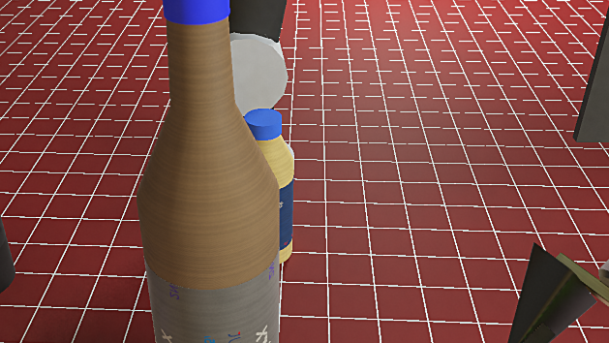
Operator: Tell me the distance between the camera and the point at (493,50).
Robot: Roughly 99.6 cm from the viewpoint.
Operator: What's the distance to the point at (442,244) from the camera position?
Robot: I'd say 61.3 cm.
Operator: If I'm looking through this camera, how far away is the point at (30,58)?
Robot: Looks like 94.3 cm.
Operator: So which is further, the point at (175,12) or the point at (260,341)?
Robot: Farther: the point at (260,341)
Operator: Estimate depth: the point at (371,327).
Robot: The depth is 52.5 cm.
Operator: How far does the camera sit from the point at (59,277)?
Robot: Somewhere near 56.1 cm.
Operator: Can you measure the point at (260,341) to the point at (59,277)?
Robot: 26.0 cm
